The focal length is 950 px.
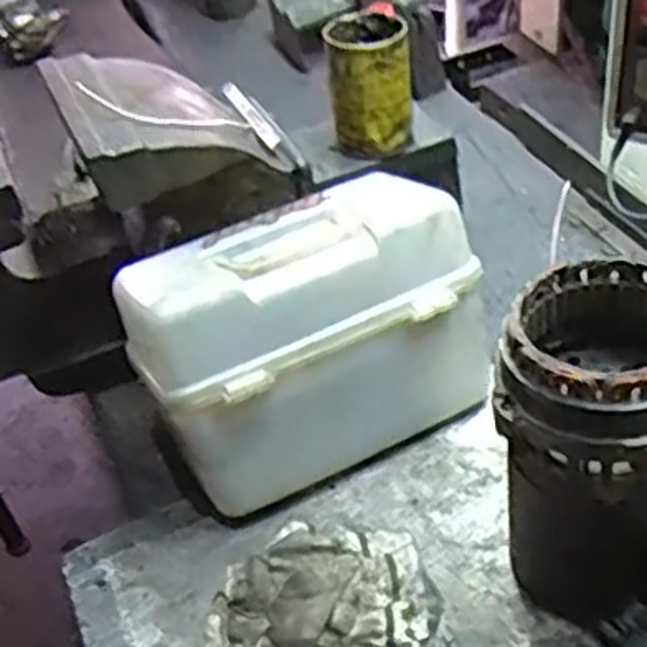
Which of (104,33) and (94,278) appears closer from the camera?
(94,278)

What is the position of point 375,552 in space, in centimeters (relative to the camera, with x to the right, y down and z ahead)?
(4.0, 17.5, 71.8)

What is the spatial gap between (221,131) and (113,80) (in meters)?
0.10

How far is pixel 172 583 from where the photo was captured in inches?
28.93

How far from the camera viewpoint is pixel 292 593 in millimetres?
692

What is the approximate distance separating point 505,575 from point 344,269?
0.855ft

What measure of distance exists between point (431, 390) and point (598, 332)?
6.35 inches

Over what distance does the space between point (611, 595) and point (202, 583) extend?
0.31 m

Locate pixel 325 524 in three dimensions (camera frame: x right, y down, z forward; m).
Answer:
(0.002, 0.158, 0.742)

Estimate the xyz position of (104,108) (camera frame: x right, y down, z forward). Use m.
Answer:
(-0.176, -0.173, 0.788)

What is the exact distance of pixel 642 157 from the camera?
112.5 cm

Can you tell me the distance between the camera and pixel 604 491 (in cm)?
55.0

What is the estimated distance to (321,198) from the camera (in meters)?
0.82

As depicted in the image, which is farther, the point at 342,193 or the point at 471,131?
the point at 471,131

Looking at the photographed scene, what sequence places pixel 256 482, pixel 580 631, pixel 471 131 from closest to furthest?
1. pixel 580 631
2. pixel 256 482
3. pixel 471 131

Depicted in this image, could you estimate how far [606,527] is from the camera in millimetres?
570

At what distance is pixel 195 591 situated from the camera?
2.387 ft

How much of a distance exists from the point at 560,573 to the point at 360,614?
14.8 centimetres

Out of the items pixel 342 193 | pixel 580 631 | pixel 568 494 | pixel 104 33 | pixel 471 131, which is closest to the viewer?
pixel 568 494

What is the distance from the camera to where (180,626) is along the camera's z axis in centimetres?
70.6

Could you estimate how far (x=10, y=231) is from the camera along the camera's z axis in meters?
0.77

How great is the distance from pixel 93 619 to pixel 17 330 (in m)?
0.28

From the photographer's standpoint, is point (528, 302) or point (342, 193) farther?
point (342, 193)
